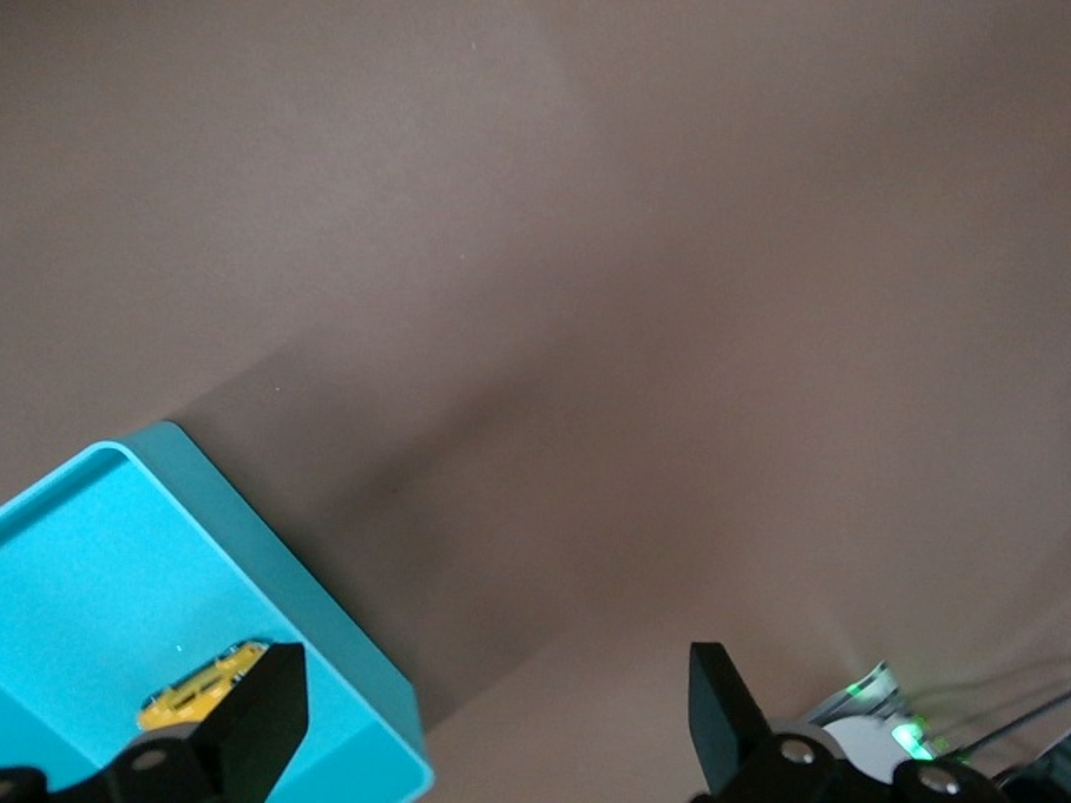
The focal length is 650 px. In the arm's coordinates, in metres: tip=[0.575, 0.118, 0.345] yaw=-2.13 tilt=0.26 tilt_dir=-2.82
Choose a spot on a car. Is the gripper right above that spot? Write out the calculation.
Car: at (201, 686)
Going straight down, the gripper lands at: (434, 380)
Offset right in the picture: about -0.189 m
Offset up in the picture: about -0.215 m
Picture right, in the arm's axes = (cos(yaw), sin(yaw)) = (cos(-2.13), sin(-2.13)) = (-0.531, -0.848)
Picture up, in the arm's axes = (-sin(yaw), cos(yaw)) = (0.848, -0.531)
Move = offset right * picture right + offset up * picture up = -0.189 * (-0.531, -0.848) + (-0.215) * (0.848, -0.531) = (-0.082, 0.274) m
Goal = tip + move = (0.575, 0.118) + (-0.082, 0.274) = (0.493, 0.392) m
Length of the move = sqrt((-0.082)^2 + 0.274^2) = 0.286 m
Lined up (within 0.02 m)? 0.286 >= 0.02, so no
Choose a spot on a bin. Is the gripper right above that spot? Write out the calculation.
Bin: at (253, 552)
Going straight down, the gripper lands at: (434, 380)
Offset right in the picture: about -0.128 m
Offset up in the picture: about -0.095 m
Picture right, in the arm's axes = (cos(yaw), sin(yaw)) = (cos(-2.13), sin(-2.13)) = (-0.531, -0.848)
Picture up, in the arm's axes = (-sin(yaw), cos(yaw)) = (0.848, -0.531)
Move = offset right * picture right + offset up * picture up = -0.128 * (-0.531, -0.848) + (-0.095) * (0.848, -0.531) = (-0.013, 0.159) m
Goal = tip + move = (0.575, 0.118) + (-0.013, 0.159) = (0.562, 0.277) m
Length of the move = sqrt((-0.013)^2 + 0.159^2) = 0.160 m
Lined up (within 0.02 m)? 0.160 >= 0.02, so no
